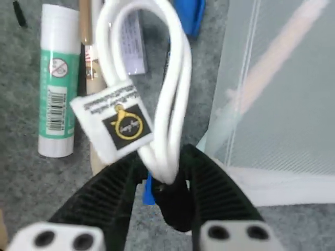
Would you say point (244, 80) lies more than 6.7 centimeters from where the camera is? Yes
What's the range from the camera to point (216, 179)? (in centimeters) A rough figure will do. I'd say 10 centimeters.
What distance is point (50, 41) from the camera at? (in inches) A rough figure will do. That's 5 inches.
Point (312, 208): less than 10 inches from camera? Yes
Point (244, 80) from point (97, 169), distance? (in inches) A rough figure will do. roughly 4 inches
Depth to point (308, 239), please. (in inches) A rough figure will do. Roughly 6 inches from the viewpoint.
